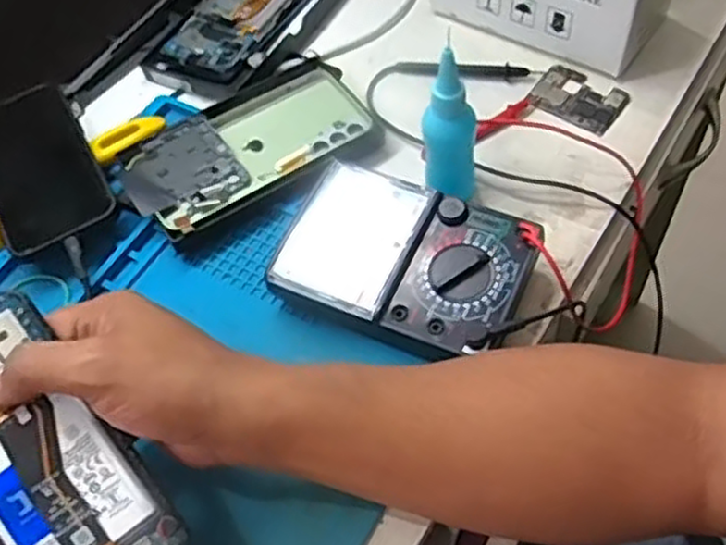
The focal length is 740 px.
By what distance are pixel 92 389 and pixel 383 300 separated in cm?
16.8

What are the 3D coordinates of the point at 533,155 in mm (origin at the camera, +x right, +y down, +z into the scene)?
(125, -85, 534)

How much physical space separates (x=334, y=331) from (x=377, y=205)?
0.279ft

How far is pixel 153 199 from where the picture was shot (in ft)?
1.706

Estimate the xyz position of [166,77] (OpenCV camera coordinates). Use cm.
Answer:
(-15.7, -15.8, 61.3)

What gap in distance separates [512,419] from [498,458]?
20 mm

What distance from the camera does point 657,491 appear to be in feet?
1.168

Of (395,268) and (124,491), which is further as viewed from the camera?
(395,268)

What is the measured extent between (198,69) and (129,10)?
0.095 m

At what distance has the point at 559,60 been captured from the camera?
58.8cm

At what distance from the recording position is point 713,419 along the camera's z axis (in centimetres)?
35.0

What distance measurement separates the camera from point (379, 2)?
65.7cm

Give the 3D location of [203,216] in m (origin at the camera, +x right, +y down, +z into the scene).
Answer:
(-0.107, -0.037, 0.510)

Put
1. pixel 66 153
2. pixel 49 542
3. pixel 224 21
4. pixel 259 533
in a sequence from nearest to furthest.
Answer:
pixel 49 542 < pixel 259 533 < pixel 66 153 < pixel 224 21

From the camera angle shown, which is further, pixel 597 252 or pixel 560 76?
pixel 560 76

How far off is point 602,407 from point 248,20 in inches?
17.39

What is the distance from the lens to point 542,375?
0.367m

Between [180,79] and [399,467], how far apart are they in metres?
0.389

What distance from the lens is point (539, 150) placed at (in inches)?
20.90

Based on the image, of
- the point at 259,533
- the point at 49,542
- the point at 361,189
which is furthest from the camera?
the point at 361,189

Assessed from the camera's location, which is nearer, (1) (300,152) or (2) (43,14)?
(1) (300,152)

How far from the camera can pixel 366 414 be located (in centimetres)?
35.6

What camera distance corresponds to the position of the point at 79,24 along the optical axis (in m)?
0.647
